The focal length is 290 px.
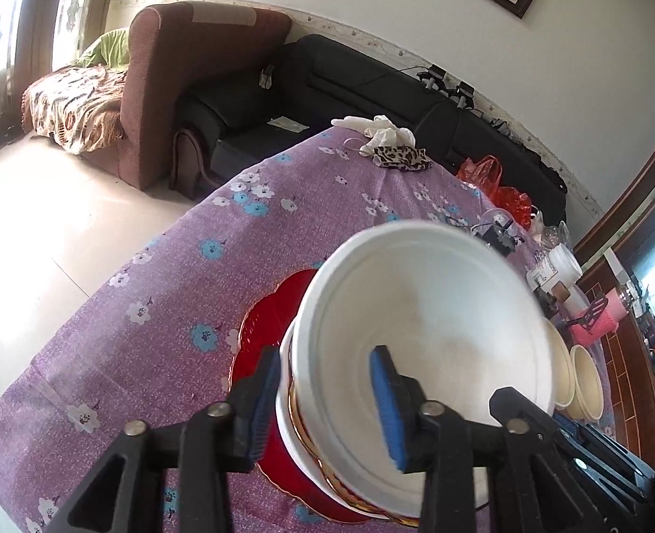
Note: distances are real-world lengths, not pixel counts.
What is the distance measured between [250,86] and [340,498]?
1519mm

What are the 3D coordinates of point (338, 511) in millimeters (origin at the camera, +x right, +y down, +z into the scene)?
(7, 141, 123)

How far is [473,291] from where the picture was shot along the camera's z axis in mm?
164

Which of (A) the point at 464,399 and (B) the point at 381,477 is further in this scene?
(A) the point at 464,399

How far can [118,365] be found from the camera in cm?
15.9

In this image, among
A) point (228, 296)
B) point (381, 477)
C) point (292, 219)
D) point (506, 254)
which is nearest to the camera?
point (381, 477)

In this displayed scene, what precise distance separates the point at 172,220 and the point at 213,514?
1379mm

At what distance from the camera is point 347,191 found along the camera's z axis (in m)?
0.413

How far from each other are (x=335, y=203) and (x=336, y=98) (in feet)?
4.011

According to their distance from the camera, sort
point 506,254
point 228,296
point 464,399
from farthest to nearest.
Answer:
point 506,254, point 228,296, point 464,399

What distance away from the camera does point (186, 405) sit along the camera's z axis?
0.168m

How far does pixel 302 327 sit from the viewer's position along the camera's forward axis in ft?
0.371

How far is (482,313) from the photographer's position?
16.4 cm

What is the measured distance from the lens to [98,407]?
0.133 metres

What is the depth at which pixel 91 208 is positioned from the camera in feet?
3.428

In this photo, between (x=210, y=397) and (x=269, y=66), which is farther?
(x=269, y=66)

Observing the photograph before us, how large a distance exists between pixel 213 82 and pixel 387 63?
945 millimetres

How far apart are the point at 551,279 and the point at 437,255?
46.5cm

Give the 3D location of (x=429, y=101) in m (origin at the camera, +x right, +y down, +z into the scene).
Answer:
(0.513, -0.835, 1.230)

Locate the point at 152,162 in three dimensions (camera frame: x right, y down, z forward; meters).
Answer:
(-0.836, -0.505, 1.139)

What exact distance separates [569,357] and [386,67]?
1.507 meters

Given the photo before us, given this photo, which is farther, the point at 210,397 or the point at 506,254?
the point at 506,254

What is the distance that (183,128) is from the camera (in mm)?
1081
